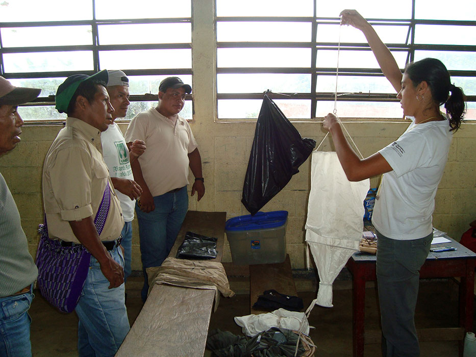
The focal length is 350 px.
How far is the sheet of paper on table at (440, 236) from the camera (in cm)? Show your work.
Opposite edges: (431, 241), (451, 241)
True span ≈ 14.6 cm
Apparent span = 451 − 431 = 20 px
Depth = focal length × true span ÷ apparent span = 350 × 14.6 ÷ 20 = 255.5 cm
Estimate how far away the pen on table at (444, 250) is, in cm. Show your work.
Opposite edges: (429, 251), (456, 248)
True span ≈ 18.1 cm
Apparent span = √((456 − 429)² + (251 − 248)²) = 27 px
Depth = focal length × true span ÷ apparent span = 350 × 18.1 ÷ 27 = 234.6 cm
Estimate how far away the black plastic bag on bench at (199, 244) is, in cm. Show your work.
Opposite edges: (177, 251), (217, 251)
True span ≈ 29.5 cm
Apparent span = 217 − 177 = 40 px
Depth = focal length × true span ÷ apparent span = 350 × 29.5 ÷ 40 = 258.1 cm
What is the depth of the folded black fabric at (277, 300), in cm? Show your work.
Opposite edges: (253, 305), (303, 305)
True span ≈ 37.0 cm
Apparent span = 303 − 253 = 50 px
Depth = focal length × true span ÷ apparent span = 350 × 37.0 ÷ 50 = 259.0 cm
